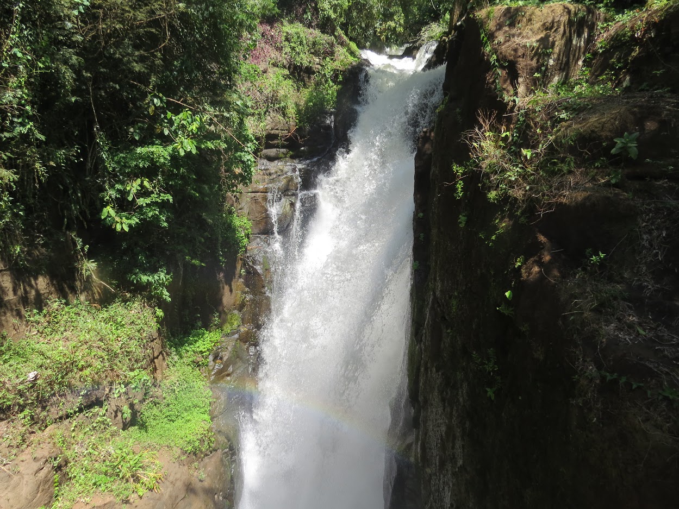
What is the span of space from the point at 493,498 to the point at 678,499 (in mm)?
2038

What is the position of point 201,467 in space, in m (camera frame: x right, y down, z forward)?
(-2.77, 4.29, 7.07)

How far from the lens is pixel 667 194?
310cm

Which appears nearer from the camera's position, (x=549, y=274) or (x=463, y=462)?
(x=549, y=274)

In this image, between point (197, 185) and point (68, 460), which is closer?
point (68, 460)

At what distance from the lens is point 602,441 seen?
2.67 meters

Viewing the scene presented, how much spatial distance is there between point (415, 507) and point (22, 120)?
886 centimetres

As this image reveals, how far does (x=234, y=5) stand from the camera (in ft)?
21.4

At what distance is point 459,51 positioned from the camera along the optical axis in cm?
710

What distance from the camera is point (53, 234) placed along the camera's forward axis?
19.6ft

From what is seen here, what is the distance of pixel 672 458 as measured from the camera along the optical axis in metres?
2.28

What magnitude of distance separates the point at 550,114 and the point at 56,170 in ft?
24.1

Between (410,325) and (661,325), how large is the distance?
5.11 metres

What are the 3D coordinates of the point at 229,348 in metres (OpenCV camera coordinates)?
(-2.88, 2.47, 9.23)

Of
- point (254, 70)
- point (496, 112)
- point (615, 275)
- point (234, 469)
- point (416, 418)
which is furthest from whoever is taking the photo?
point (254, 70)

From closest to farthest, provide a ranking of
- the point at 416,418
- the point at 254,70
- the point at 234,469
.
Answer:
the point at 416,418 → the point at 234,469 → the point at 254,70

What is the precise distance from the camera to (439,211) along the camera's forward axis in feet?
20.6

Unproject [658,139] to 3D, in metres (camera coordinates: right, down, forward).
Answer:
(2.98, -1.08, 3.29)

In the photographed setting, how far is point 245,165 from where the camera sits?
8.45 metres

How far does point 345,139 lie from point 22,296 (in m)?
9.95

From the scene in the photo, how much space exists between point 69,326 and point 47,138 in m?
3.07

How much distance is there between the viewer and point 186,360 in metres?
8.31
